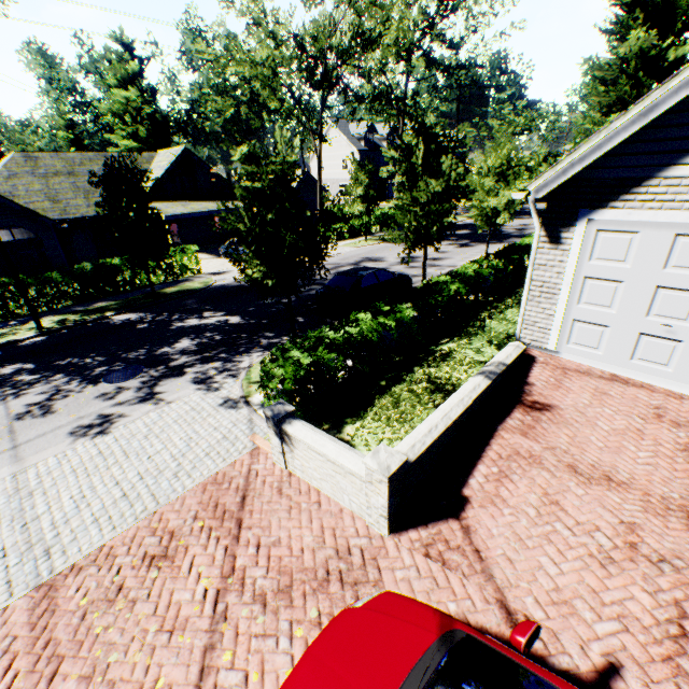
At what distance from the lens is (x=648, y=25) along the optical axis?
1488 cm

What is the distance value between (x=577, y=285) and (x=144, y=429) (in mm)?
10271

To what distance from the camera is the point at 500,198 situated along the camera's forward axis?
1858 cm

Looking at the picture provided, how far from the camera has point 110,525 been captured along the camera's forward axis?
6.08m

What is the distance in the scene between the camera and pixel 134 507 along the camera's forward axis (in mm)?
6391

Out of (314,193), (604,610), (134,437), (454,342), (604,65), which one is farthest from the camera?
(314,193)

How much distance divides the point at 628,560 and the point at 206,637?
5.04 metres

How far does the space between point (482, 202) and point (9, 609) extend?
905 inches

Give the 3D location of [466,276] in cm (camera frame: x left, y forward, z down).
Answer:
(-456, 1284, -255)

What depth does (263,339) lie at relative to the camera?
12734 mm

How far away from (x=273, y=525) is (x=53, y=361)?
11316 mm

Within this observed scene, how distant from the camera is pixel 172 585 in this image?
4.88 metres

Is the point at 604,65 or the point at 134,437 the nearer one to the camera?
the point at 134,437

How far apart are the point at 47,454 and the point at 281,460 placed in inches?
218

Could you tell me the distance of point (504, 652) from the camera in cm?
250

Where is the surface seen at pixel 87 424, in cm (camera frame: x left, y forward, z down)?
(646, 866, 202)

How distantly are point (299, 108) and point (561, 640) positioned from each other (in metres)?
31.9

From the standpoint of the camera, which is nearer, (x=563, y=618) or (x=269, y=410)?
(x=563, y=618)

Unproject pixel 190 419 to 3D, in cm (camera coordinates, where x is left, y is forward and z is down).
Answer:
(386, 860, 187)

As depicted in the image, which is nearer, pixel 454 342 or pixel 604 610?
pixel 604 610

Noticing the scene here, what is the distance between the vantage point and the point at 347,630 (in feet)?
10.3

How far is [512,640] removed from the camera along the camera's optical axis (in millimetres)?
2648

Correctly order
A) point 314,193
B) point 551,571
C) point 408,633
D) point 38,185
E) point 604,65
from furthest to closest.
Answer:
point 314,193, point 38,185, point 604,65, point 551,571, point 408,633
